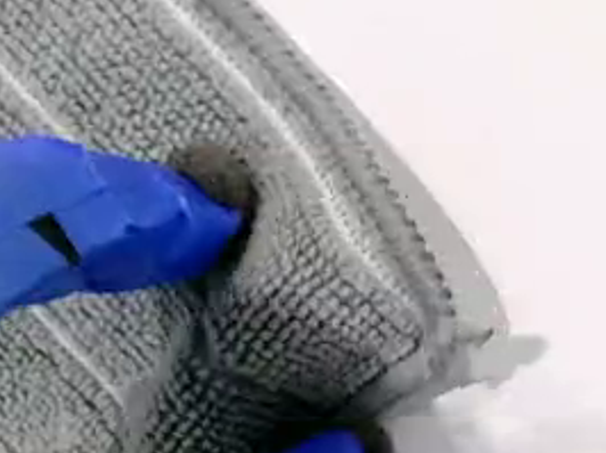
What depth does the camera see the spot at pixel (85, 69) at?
About 15.7 cm.
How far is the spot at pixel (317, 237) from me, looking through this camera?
I'd say 13.7 cm.
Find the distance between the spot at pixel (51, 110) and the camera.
Depth: 16.1 cm.
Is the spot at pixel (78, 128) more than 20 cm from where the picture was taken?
nope
